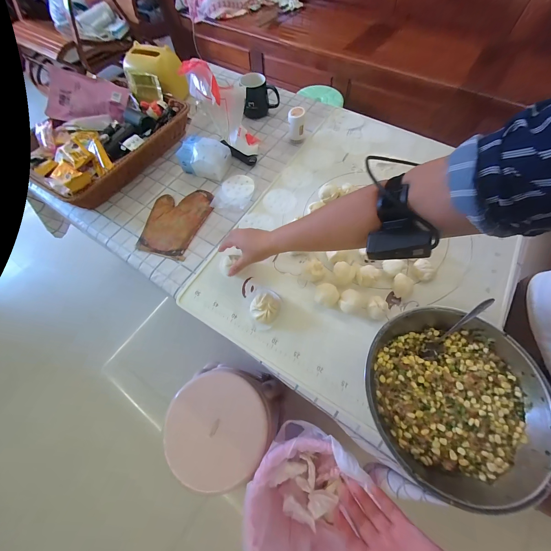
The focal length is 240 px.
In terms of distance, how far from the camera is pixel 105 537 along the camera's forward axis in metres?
0.918

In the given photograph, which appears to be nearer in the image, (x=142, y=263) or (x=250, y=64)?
(x=142, y=263)

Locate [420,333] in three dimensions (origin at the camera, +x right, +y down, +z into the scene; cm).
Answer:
(27.4, 10.9, 44.9)

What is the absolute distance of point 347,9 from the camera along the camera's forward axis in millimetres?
1335

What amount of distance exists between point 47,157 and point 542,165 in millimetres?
975

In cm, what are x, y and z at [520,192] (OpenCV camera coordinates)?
(19.5, -6.6, 19.0)

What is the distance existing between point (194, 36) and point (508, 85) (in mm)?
1749

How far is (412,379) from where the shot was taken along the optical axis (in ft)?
1.327

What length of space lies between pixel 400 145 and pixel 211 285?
68.2cm

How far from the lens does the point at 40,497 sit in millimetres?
902

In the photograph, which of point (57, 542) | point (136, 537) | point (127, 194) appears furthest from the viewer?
point (136, 537)

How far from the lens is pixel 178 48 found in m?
1.610

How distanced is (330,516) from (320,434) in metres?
0.227

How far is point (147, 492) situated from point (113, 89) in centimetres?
164.4

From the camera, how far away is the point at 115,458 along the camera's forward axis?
1.129 m

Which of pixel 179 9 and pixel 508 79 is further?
pixel 179 9

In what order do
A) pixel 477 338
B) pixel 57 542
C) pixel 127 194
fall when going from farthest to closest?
pixel 57 542
pixel 127 194
pixel 477 338

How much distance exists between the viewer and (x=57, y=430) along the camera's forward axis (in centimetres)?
106.5

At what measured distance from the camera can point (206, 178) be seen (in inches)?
26.11

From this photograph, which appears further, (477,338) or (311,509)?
(311,509)

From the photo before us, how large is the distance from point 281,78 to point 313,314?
154.3 cm

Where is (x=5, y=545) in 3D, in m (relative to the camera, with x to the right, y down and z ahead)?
(-0.879, 0.880, 0.776)

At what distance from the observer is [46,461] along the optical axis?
3.237 feet
